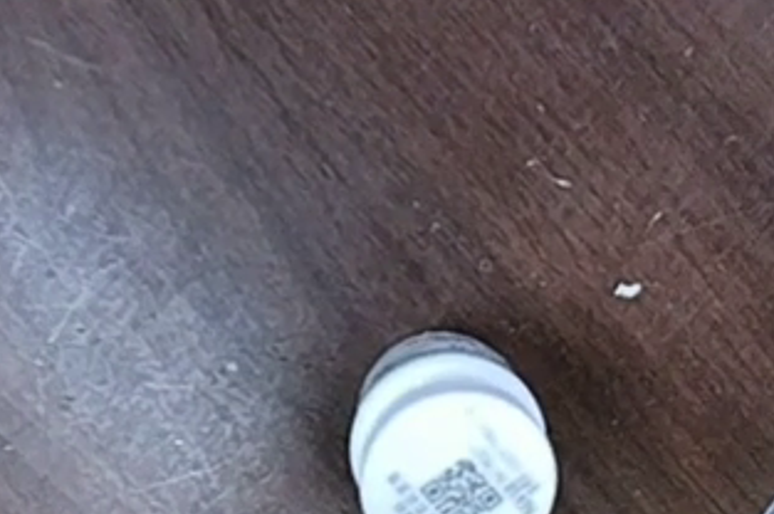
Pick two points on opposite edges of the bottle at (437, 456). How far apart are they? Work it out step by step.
Actual span ≈ 2.5 cm
Endpoints: (353, 480), (544, 427)
Span in pixels = √((544 - 353)² + (480 - 427)²) = 198 px
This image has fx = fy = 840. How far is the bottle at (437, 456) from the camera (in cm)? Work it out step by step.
Distance from the camera = focal length · actual span / span in pixels = 840 · 2.5 / 198 = 10.6 cm
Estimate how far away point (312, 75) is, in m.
0.158
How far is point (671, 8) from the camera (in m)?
0.157
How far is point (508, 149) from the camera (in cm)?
15.5
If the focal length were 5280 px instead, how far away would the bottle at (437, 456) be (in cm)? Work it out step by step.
Distance from the camera = focal length · actual span / span in pixels = 5280 · 2.5 / 198 = 66.7 cm
